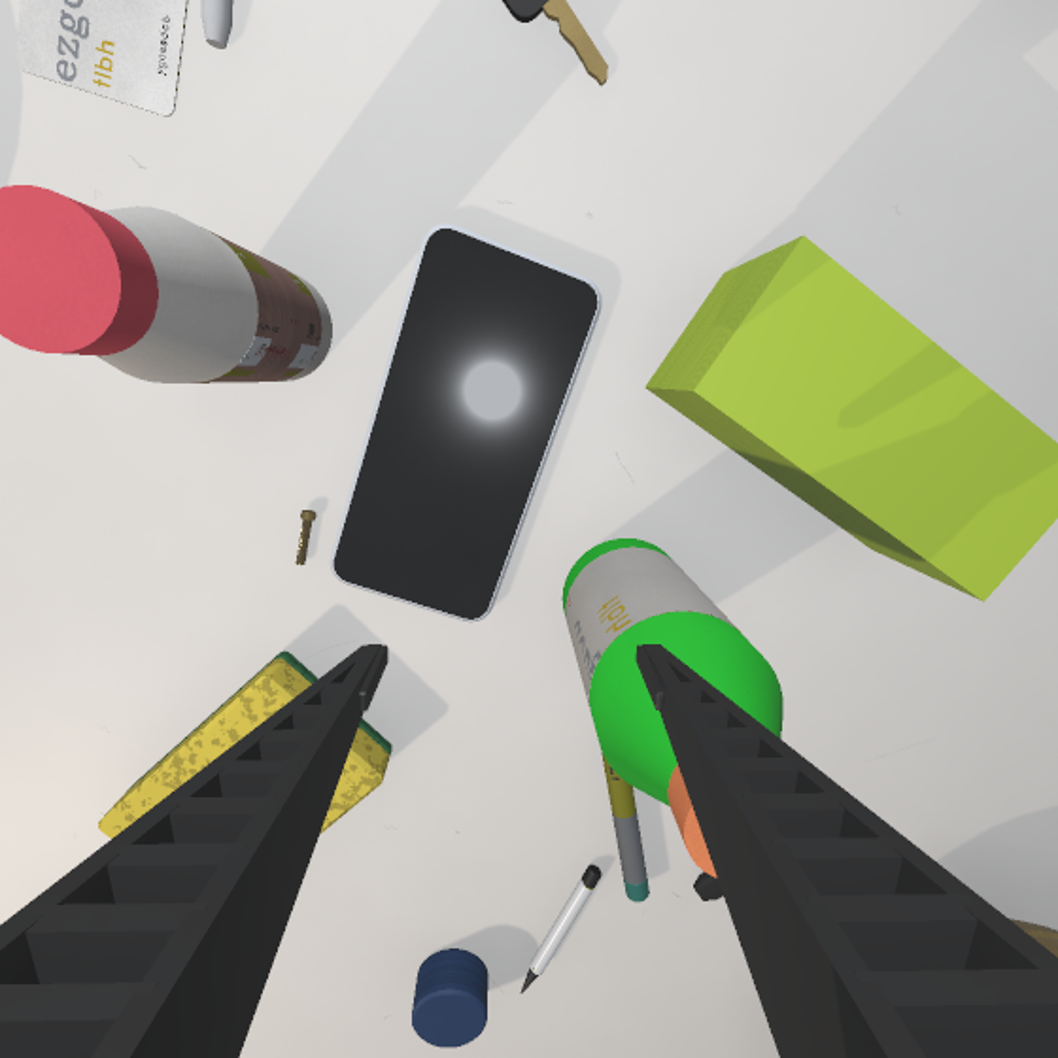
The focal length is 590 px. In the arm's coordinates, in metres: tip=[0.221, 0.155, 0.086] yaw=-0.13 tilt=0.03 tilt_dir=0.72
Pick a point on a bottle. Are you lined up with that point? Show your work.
Bottle: pixel (669, 613)
Going straight down, the gripper lands at: (508, 543)
Gap right in the image ≈ 0.048 m
Gap up in the image ≈ 0.000 m
Image right, in the arm's axes = (cos(yaw), sin(yaw)) = (cos(-0.13), sin(-0.13)) = (0.992, -0.130)
Image up, in the arm's axes = (-sin(yaw), cos(yaw)) = (0.130, 0.992)
Move = gap right × image right + gap up × image up = 0.048 × (0.992, -0.130) + 0.000 × (0.130, 0.992) = (0.048, -0.006) m
New position = tip + move = (0.221, 0.155) + (0.048, -0.006) = (0.269, 0.149) m
Length of the move = √(0.048² + (-0.006)²) = 0.048 m
Lined up (within 0.02 m)? 0.048 ≥ 0.02, so no
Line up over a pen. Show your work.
Pen: pixel (562, 924)
Going straight down, the gripper lands at: (508, 543)
Gap right in the image ≈ 0.029 m
Gap up in the image ≈ -0.204 m
Image right, in the arm's axes = (cos(yaw), sin(yaw)) = (cos(-0.13), sin(-0.13)) = (0.992, -0.130)
Image up, in the arm's axes = (-sin(yaw), cos(yaw)) = (0.130, 0.992)
Move = gap right × image right + gap up × image up = 0.029 × (0.992, -0.130) + (-0.204) × (0.130, 0.992) = (0.002, -0.206) m
New position = tip + move = (0.221, 0.155) + (0.002, -0.206) = (0.223, -0.051) m
Length of the move = √(0.002² + (-0.206)²) = 0.206 m
Lined up before the move (within 0.02 m)? 0.206 ≥ 0.02, so no
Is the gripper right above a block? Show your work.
Block: pixel (864, 418)
Going straight down, the gripper lands at: (508, 543)
Gap right in the image ≈ 0.112 m
Gap up in the image ≈ 0.058 m
Image right, in the arm's axes = (cos(yaw), sin(yaw)) = (cos(-0.13), sin(-0.13)) = (0.992, -0.130)
Image up, in the arm's axes = (-sin(yaw), cos(yaw)) = (0.130, 0.992)
Move = gap right × image right + gap up × image up = 0.112 × (0.992, -0.130) + 0.058 × (0.130, 0.992) = (0.119, 0.043) m
New position = tip + move = (0.221, 0.155) + (0.119, 0.043) = (0.340, 0.198) m
Length of the move = √(0.119² + 0.043²) = 0.127 m
Lined up (within 0.02 m)? 0.127 ≥ 0.02, so no
